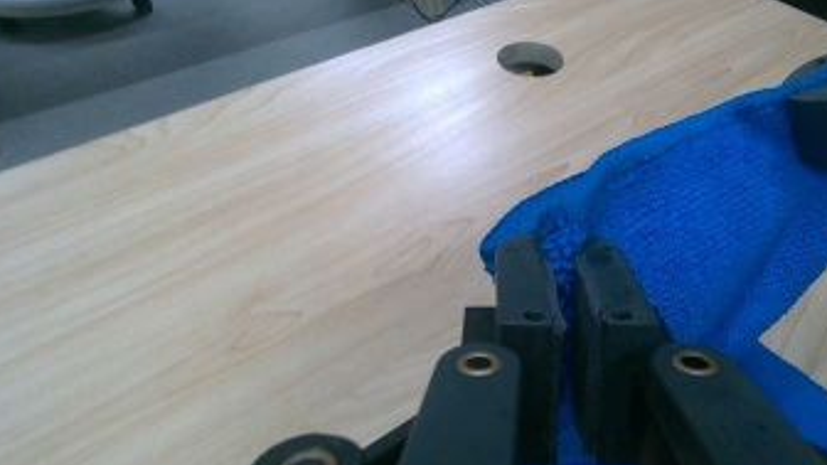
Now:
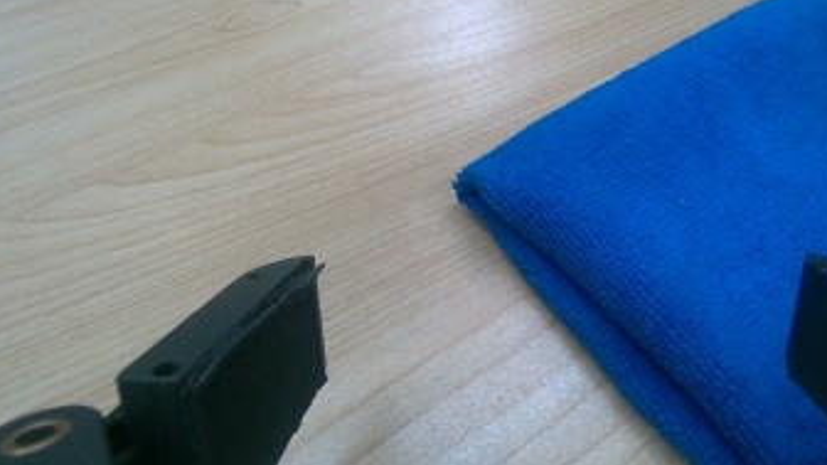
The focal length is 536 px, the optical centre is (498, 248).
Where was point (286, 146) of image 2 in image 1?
out of view
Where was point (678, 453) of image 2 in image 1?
out of view
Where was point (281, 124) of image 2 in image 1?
hidden
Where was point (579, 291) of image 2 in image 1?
out of view
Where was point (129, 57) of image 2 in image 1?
[154, 387]
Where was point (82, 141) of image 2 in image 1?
out of view
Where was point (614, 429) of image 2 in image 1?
out of view
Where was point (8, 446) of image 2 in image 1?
on the gripper
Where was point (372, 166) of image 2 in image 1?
out of view
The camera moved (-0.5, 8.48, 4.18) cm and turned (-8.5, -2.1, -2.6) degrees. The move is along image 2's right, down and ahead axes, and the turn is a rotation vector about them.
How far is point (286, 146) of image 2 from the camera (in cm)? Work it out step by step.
In image 1: out of view, so can't triangulate
Depth ≈ 16.8 cm
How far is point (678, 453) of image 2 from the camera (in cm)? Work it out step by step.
In image 1: out of view, so can't triangulate
Depth ≈ 12.4 cm
